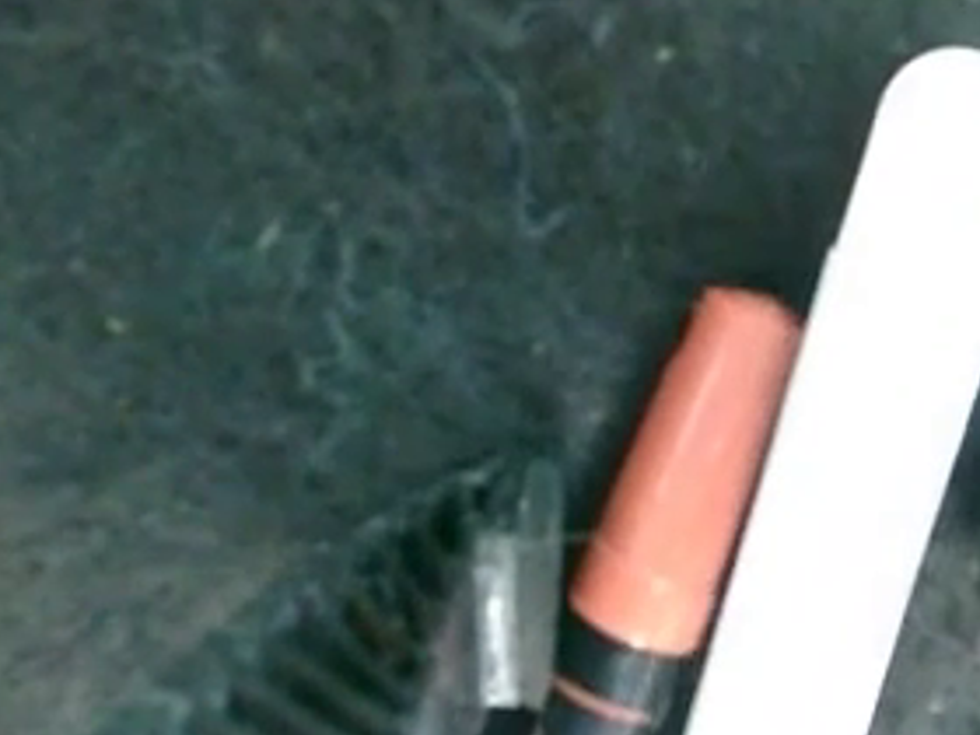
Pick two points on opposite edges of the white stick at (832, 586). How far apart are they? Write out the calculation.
Physical size ≈ 1.4 cm
Opposite edges: (737, 551), (905, 613)
Apparent size = sqrt((905 - 737)^2 + (613 - 551)^2) = 179 px
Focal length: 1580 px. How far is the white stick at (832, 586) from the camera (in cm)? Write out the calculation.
Distance = focal length * physical size / apparent size = 1580 * 1.4 / 179 = 12.4 cm
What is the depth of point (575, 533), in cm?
13.2
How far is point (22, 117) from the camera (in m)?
0.124
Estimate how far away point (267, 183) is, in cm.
12.8
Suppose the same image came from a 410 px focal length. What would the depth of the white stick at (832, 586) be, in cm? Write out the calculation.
Distance = focal length * physical size / apparent size = 410 * 1.4 / 179 = 3.2 cm
